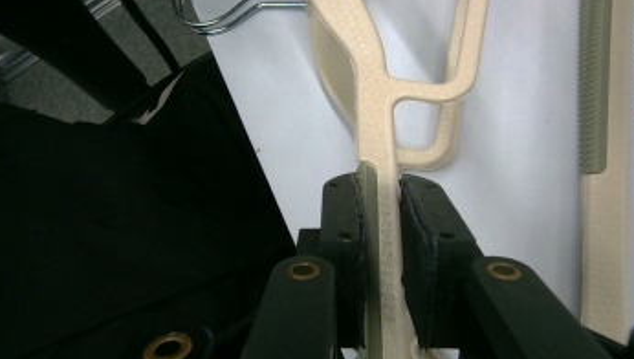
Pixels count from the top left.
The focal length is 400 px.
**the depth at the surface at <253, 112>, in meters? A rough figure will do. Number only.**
0.19

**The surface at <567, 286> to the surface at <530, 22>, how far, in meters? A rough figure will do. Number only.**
0.11

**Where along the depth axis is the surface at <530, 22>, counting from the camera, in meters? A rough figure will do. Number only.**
0.16

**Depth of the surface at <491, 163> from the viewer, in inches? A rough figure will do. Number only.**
6

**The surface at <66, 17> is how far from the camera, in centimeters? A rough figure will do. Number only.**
39

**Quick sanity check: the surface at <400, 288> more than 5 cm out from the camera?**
Yes

